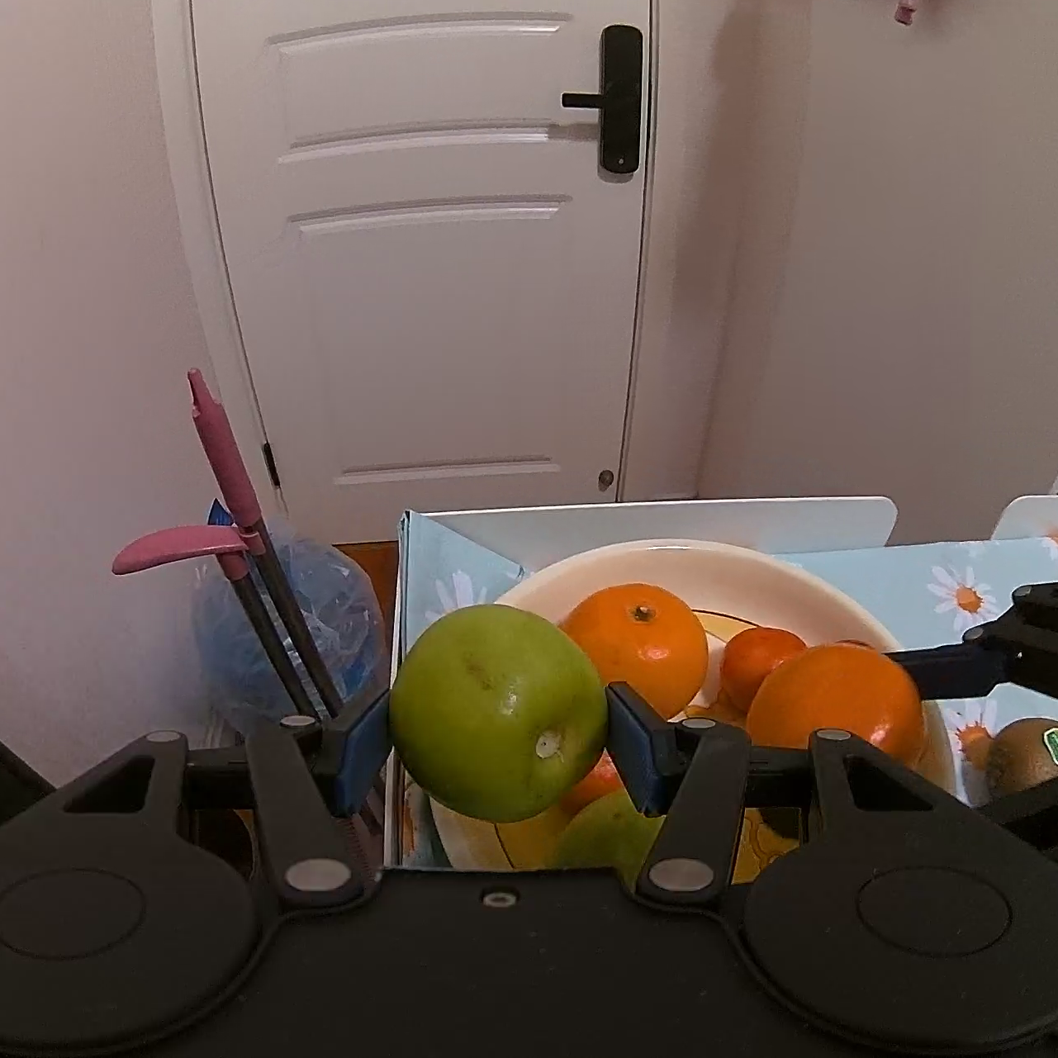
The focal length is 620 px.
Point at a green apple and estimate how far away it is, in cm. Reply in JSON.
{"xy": [498, 714], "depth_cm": 12.2}
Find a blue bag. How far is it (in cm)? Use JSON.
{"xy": [235, 658], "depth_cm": 77.8}
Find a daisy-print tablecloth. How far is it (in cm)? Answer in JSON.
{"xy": [1004, 565], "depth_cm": 30.1}
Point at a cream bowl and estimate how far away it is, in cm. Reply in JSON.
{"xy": [823, 590], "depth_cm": 24.9}
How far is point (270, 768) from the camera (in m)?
0.086
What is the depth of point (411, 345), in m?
1.109
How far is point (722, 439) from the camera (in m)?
1.219
